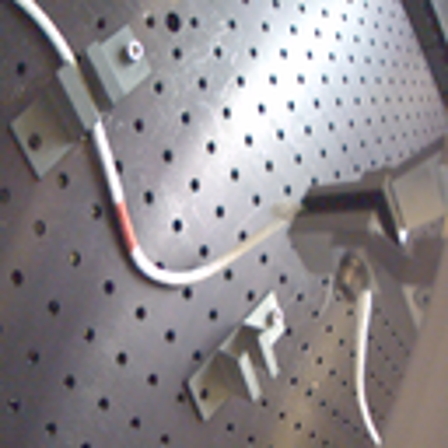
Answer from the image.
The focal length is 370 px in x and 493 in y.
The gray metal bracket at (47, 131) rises 1 inch from the table.
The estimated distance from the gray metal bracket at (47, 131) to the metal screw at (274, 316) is 7 inches.
